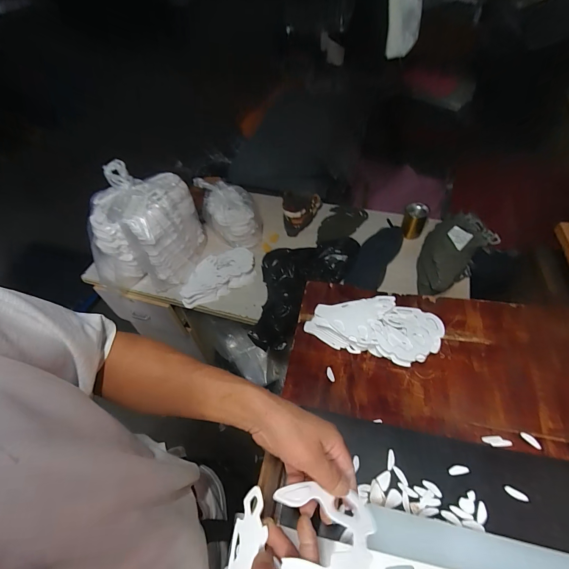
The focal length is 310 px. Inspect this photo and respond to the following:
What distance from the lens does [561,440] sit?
0.502m

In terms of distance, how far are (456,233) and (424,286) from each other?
0.499 ft

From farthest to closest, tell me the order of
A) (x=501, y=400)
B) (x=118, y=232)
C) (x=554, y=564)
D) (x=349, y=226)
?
(x=349, y=226) → (x=118, y=232) → (x=501, y=400) → (x=554, y=564)

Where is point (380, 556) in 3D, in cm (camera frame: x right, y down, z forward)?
(13.3, 37.7, 39.8)

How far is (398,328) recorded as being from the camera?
619 mm

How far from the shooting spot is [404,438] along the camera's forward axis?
0.521 metres

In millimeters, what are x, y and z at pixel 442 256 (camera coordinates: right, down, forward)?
(389, -68, 772)

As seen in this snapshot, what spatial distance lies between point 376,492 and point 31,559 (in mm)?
451

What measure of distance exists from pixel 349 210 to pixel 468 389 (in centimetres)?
76.3

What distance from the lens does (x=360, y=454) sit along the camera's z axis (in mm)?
506

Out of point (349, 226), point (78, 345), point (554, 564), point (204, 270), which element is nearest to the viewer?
point (78, 345)

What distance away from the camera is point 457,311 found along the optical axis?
684 millimetres

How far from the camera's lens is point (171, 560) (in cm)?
28.3

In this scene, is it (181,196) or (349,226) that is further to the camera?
(349,226)

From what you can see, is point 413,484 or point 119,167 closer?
point 413,484

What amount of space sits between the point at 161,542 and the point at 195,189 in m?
1.070

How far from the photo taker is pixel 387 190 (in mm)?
1942

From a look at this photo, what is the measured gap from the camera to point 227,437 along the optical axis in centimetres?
64.8

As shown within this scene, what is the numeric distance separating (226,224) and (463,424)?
813 mm

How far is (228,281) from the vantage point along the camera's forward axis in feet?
3.088

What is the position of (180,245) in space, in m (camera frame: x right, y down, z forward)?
(-0.317, -0.115, 0.942)

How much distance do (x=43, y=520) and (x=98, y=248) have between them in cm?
81.9
